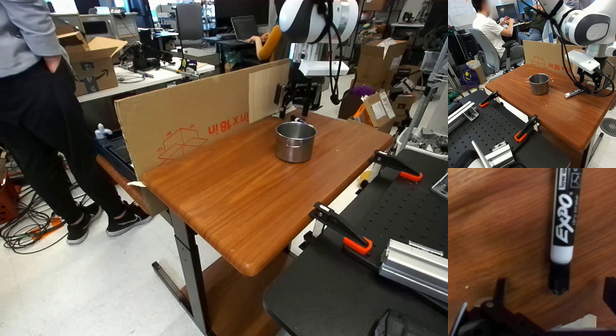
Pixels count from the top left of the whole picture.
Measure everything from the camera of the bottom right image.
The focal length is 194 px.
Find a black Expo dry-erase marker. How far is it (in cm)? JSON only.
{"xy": [565, 215], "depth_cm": 13.1}
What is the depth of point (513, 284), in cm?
16.2
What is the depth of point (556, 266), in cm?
14.7
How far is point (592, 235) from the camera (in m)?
0.154
